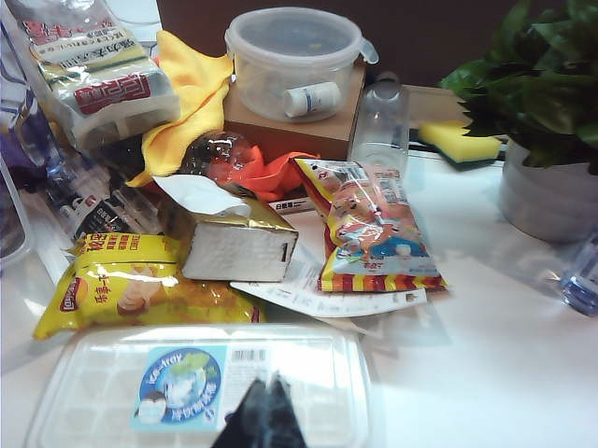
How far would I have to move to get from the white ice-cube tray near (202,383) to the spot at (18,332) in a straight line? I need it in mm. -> About 207 millimeters, straight-line.
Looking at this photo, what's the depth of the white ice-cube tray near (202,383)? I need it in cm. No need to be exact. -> The white ice-cube tray near (202,383) sits about 34 centimeters away.
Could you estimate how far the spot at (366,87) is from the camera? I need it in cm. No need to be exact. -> I'd estimate 64 centimeters.
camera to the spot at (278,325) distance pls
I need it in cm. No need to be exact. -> It's 38 centimeters away.
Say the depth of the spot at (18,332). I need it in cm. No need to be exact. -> About 41 centimeters from the camera.
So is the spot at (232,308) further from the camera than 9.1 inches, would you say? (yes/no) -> yes
